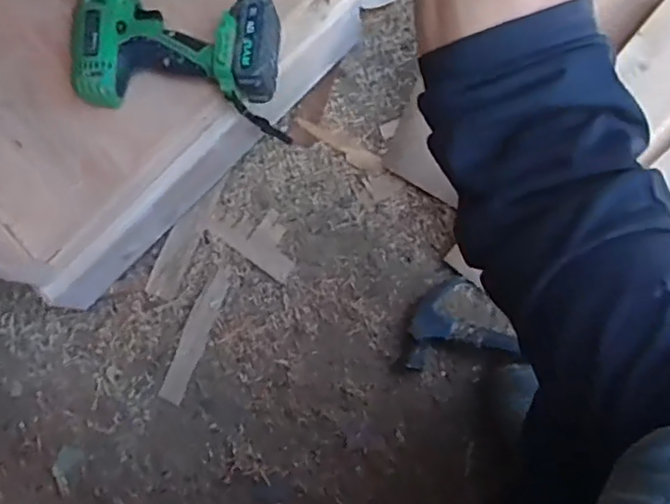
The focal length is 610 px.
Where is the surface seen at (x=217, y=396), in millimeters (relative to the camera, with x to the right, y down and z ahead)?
(-143, 177, 744)

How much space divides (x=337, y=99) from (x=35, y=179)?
370 millimetres

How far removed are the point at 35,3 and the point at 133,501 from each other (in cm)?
58.5

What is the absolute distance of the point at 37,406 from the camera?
752 millimetres

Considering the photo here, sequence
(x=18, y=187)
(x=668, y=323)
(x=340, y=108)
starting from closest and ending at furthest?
(x=668, y=323) < (x=18, y=187) < (x=340, y=108)

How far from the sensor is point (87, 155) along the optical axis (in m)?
0.645

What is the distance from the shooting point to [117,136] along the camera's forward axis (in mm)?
649

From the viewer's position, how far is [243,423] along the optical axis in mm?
736

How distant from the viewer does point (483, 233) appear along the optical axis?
33.5 centimetres

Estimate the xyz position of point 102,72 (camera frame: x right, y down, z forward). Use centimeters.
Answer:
(-23.3, -17.9, 60.8)

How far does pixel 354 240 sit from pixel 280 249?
0.093 meters

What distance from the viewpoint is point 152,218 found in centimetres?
70.3

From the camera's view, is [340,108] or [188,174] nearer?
[188,174]

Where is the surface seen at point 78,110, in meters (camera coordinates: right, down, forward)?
(-0.272, -0.149, 0.643)

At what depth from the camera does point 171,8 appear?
0.662 meters

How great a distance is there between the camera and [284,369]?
2.429 ft

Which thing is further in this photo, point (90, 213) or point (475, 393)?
point (475, 393)

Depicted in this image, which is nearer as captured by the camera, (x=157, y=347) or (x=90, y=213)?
(x=90, y=213)

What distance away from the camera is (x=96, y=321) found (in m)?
0.763

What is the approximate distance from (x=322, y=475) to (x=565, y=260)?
0.521m

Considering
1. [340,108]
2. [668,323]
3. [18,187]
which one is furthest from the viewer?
[340,108]

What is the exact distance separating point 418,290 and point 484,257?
1.281 feet

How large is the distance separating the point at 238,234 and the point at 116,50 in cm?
25.7
